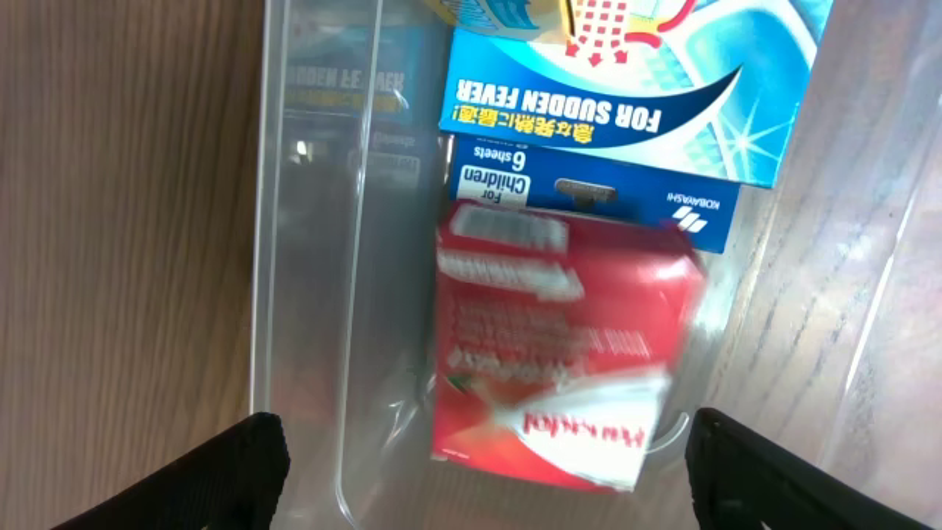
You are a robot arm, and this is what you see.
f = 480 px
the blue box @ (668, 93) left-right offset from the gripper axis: 5.6 cm right
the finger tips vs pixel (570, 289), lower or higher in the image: lower
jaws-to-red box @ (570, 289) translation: 2.7 cm right, then 0.9 cm up, then 4.4 cm forward
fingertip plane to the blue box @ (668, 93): 7.3 cm
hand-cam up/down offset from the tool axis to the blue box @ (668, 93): 5.7 cm up
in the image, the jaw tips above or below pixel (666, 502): above
